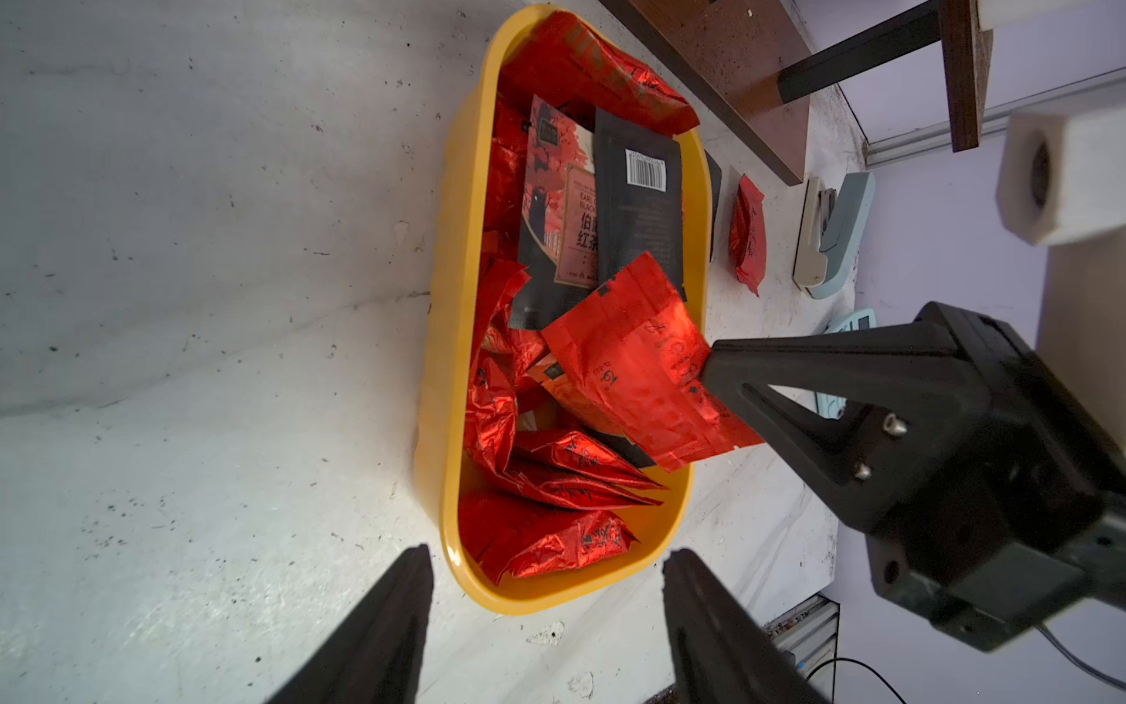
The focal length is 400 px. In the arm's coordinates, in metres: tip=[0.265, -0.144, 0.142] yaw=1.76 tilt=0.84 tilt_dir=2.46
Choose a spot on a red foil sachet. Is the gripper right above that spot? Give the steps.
Red foil sachet: pixel (627, 343)
Where the gripper would land: (445, 502)
Gap right in the image ≈ 0.068 m
Gap up in the image ≈ 0.053 m
Image right, in the arm's axes = (cos(yaw), sin(yaw)) = (cos(1.76), sin(1.76)) = (-0.188, 0.982)
Image up, in the arm's axes = (-sin(yaw), cos(yaw)) = (-0.982, -0.188)
Move = gap right * image right + gap up * image up = 0.068 * (-0.188, 0.982) + 0.053 * (-0.982, -0.188) = (-0.065, 0.057) m
New position = tip + move = (0.265, -0.144) + (-0.065, 0.057) = (0.200, -0.087) m
Length of the move = sqrt((-0.065)^2 + 0.057^2) = 0.086 m
Lined up (within 0.02 m)? 0.086 >= 0.02, so no
